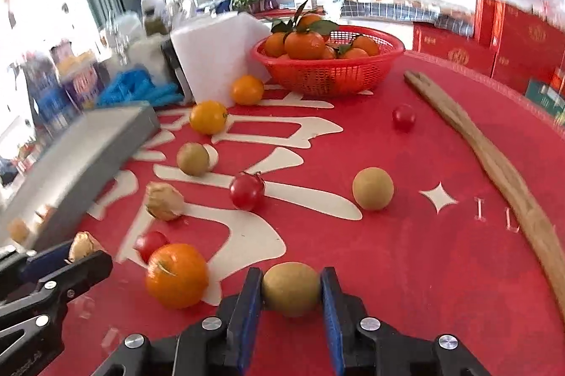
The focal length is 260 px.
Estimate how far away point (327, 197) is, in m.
0.166
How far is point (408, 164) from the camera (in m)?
0.175
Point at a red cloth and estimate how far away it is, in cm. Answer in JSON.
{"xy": [430, 272], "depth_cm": 12.4}
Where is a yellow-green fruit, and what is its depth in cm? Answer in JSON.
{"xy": [290, 287], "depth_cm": 10.5}
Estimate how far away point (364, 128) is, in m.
0.207
